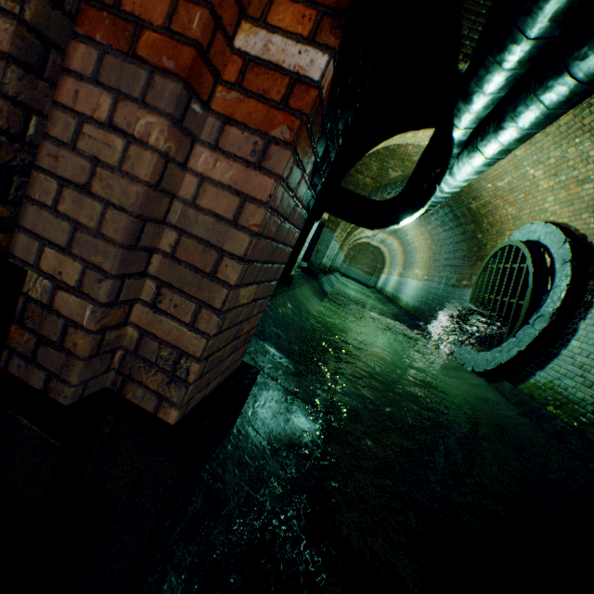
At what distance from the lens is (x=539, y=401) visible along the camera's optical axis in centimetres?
465

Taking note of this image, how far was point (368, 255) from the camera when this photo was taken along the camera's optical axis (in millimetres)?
34969

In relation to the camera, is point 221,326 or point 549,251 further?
point 549,251

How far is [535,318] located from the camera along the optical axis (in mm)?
5152

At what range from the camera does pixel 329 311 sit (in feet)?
24.8

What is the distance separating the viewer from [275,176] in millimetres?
909

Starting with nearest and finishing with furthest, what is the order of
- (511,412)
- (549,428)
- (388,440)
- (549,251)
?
(388,440) → (549,428) → (511,412) → (549,251)

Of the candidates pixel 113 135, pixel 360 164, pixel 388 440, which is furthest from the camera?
pixel 360 164

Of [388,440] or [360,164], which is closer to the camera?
[388,440]

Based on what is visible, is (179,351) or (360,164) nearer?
(179,351)

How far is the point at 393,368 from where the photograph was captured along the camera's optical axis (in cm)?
568

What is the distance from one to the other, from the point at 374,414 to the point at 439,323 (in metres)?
7.85

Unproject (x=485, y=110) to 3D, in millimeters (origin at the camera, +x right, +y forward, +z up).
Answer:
(2815, 4426, 2773)

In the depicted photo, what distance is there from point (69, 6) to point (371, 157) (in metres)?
9.43

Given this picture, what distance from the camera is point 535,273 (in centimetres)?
534

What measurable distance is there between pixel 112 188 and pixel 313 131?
2.12ft

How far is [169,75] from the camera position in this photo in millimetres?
774

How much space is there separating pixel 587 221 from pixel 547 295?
138 cm

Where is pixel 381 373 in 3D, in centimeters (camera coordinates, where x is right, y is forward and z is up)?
(143, 499, -129)

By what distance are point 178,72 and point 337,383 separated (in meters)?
3.47

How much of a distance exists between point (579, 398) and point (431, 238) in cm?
1112

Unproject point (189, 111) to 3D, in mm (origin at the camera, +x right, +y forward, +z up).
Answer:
(-303, 840, 524)

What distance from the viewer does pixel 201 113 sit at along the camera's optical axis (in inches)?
35.0
